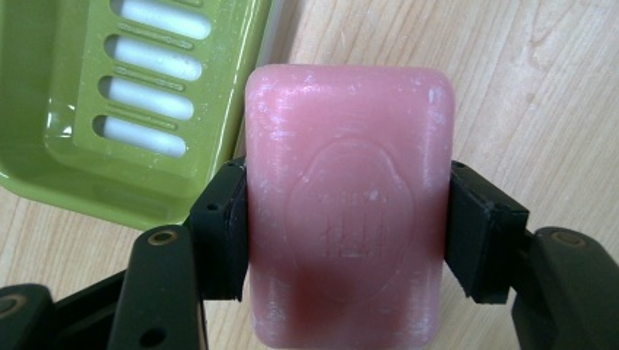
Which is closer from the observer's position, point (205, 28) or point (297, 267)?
point (297, 267)

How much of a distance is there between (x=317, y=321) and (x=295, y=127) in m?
0.04

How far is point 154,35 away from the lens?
13.0 cm

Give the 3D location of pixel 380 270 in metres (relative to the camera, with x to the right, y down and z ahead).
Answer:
(0.016, 0.022, 0.071)

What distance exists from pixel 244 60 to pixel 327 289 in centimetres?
7.9

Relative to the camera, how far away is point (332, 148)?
6.6 cm

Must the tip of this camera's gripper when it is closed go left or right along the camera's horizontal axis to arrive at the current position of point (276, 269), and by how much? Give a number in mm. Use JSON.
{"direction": "left", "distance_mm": 17}

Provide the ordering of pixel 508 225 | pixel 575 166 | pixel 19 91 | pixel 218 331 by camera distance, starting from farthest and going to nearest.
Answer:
pixel 218 331 > pixel 575 166 > pixel 19 91 > pixel 508 225

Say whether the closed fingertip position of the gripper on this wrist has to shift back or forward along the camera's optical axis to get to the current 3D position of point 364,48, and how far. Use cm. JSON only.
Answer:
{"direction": "forward", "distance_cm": 2.6}

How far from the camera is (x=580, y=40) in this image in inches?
5.35

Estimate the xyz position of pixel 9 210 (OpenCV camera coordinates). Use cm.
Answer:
(-15.4, 1.8, 16.1)

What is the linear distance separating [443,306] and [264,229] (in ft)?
0.46

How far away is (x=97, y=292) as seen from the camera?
0.06 meters

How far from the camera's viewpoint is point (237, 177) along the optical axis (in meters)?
0.08

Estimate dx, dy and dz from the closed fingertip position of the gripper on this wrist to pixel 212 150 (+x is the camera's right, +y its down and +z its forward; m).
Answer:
(-0.045, -0.016, 0.001)

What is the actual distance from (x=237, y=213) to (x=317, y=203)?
18 mm

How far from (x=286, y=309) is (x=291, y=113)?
44 millimetres

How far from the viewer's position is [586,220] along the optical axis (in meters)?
0.15

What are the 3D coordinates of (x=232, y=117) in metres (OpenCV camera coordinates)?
(-0.027, -0.020, 0.112)

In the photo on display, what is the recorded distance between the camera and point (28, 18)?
0.11m

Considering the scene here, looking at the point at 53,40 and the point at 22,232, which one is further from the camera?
the point at 22,232

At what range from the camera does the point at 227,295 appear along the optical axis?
0.07 m

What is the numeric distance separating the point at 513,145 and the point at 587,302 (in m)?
0.12

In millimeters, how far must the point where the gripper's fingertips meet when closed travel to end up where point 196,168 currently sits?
69

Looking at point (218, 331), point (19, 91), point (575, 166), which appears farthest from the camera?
point (218, 331)

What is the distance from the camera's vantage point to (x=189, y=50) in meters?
0.13

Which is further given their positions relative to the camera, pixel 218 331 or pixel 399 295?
pixel 218 331
